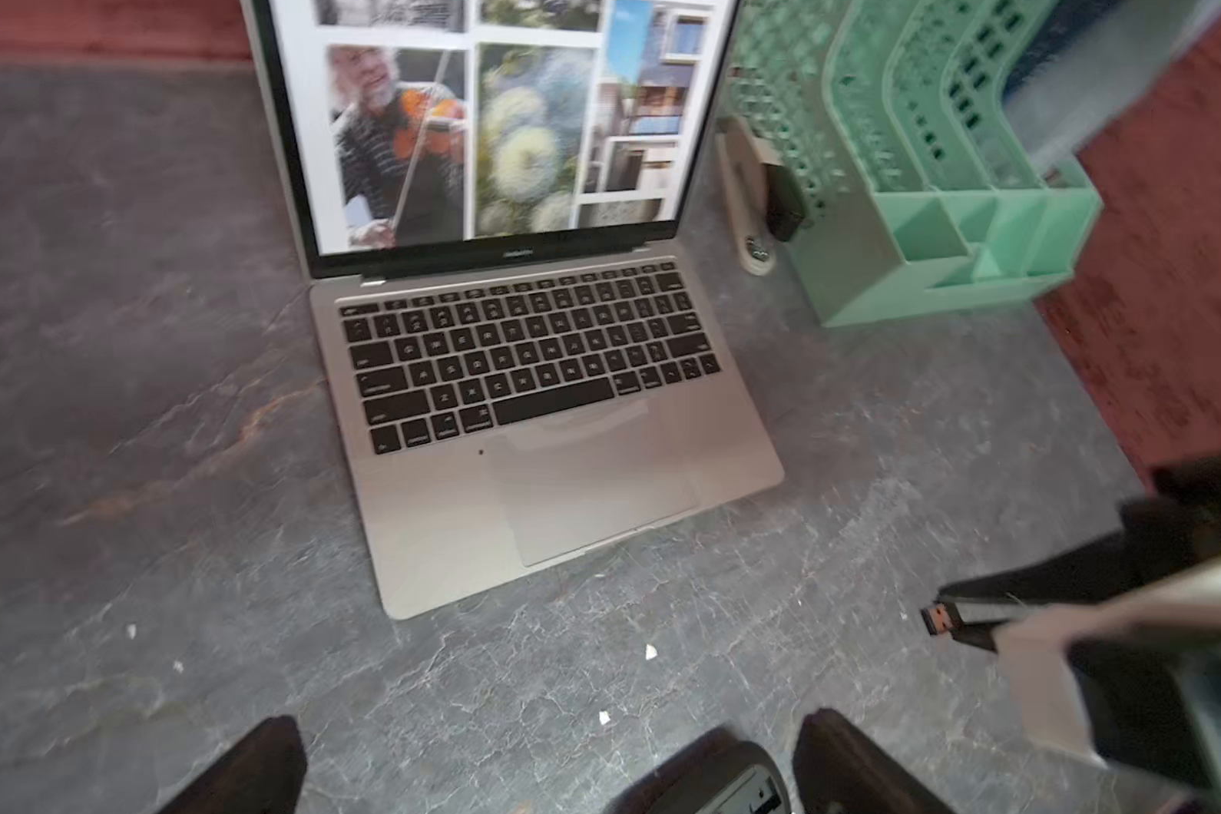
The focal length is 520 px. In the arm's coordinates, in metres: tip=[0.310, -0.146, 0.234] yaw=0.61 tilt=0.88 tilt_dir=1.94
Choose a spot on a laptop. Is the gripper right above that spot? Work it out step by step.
Laptop: pixel (491, 124)
Spot straight below the gripper: (440, 688)
Offset right in the image: about 0.000 m
Offset up in the image: about 0.310 m
Image right, in the arm's axes = (cos(yaw), sin(yaw)) = (cos(0.61), sin(0.61)) = (0.820, 0.573)
Image up, in the arm's axes = (-sin(yaw), cos(yaw)) = (-0.573, 0.820)
Move = offset right * image right + offset up * image up = 0.000 * (0.820, 0.573) + 0.310 * (-0.573, 0.820) = (-0.178, 0.254) m
Goal = tip + move = (0.310, -0.146) + (-0.178, 0.254) = (0.132, 0.108) m
Length of the move = sqrt((-0.178)^2 + 0.254^2) = 0.310 m
Lined up (within 0.02 m)? 0.310 >= 0.02, so no
